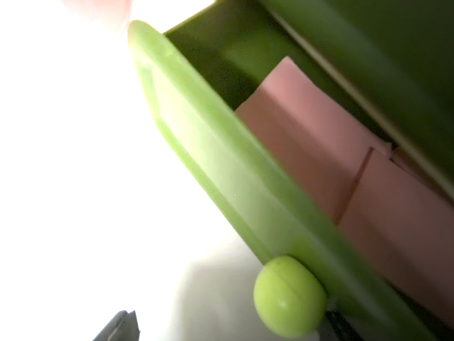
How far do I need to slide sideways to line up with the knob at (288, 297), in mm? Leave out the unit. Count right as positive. +19
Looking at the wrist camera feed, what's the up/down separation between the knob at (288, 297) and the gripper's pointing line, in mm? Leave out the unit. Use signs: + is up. +21
